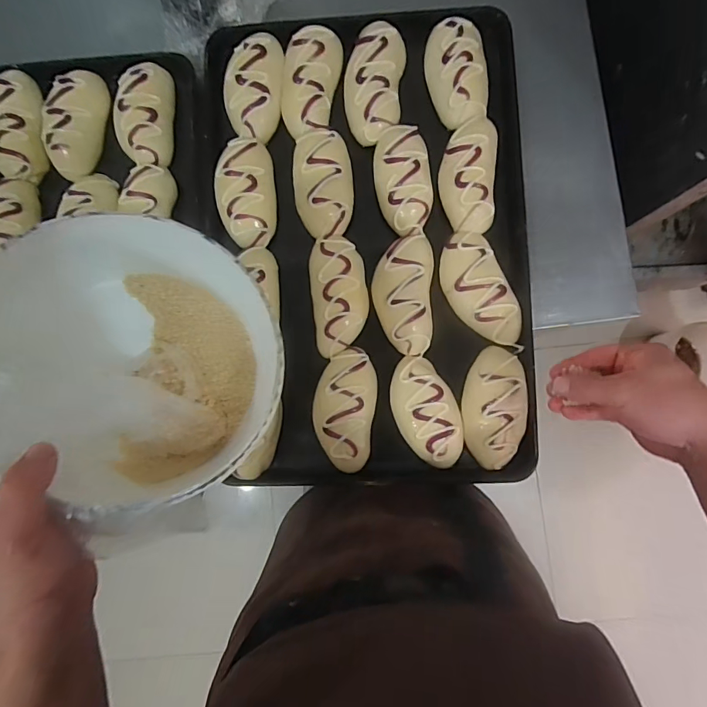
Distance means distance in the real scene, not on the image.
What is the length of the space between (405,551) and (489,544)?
0.089 meters

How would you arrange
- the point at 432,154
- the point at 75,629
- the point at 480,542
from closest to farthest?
the point at 75,629 → the point at 480,542 → the point at 432,154

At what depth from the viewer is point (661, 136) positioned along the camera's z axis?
604 millimetres

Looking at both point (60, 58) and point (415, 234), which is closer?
point (415, 234)

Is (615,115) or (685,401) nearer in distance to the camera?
(685,401)

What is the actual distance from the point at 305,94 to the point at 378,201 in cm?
15.7

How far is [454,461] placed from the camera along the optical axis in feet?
1.758

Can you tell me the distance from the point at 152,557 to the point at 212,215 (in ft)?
1.324

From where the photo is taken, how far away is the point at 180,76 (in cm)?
59.7

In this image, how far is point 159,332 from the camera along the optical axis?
0.401 meters

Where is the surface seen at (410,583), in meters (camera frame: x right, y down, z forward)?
(0.047, 0.193, 0.373)

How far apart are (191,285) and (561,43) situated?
0.588m

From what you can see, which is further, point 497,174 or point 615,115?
point 615,115

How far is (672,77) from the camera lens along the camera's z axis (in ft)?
1.905

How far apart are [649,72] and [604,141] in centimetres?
15.5

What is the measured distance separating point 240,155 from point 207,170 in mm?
53

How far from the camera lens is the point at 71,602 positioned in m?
0.267

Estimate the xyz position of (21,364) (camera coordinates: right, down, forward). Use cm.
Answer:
(-20.8, 0.7, 28.0)

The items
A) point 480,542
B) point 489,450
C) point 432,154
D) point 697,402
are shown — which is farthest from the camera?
point 432,154

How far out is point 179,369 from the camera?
0.372 meters

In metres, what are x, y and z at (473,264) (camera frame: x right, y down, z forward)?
(0.145, -0.107, 0.534)

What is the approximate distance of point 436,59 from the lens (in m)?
0.566

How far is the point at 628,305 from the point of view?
0.558 m
